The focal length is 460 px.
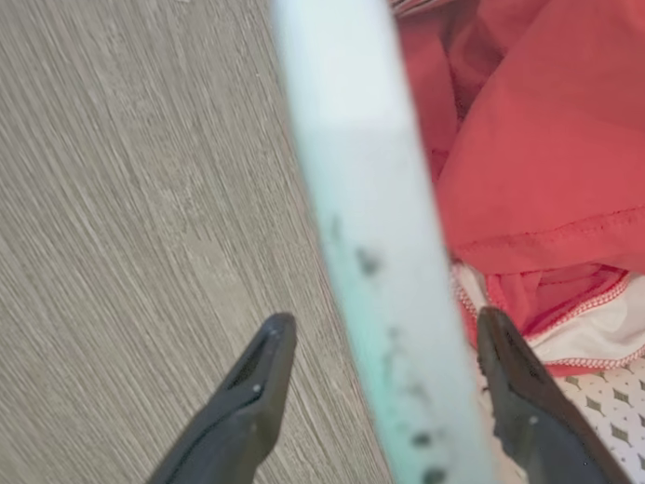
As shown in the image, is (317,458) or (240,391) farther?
(317,458)

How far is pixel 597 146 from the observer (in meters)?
0.128

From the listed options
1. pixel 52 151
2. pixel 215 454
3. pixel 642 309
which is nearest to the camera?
pixel 215 454

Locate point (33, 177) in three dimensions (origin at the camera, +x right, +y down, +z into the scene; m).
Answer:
(-0.114, -0.026, 0.201)

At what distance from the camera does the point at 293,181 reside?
20.7cm

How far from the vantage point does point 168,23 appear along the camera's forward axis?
0.628 ft

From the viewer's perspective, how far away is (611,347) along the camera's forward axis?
16.8 cm

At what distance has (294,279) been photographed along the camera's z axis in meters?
0.223

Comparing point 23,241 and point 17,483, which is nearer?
point 23,241

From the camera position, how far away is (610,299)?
0.163 m

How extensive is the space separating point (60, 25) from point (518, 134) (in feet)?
0.571

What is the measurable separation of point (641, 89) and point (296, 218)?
145mm

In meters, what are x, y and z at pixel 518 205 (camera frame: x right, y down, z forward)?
(0.064, -0.012, 0.142)

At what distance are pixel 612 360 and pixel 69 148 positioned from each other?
0.778ft

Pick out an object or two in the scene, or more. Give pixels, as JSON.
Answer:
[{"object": "white handle", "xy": [365, 178]}]

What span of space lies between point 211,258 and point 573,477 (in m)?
0.183

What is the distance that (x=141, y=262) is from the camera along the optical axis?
21.5 centimetres

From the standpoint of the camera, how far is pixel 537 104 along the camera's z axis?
0.123 meters
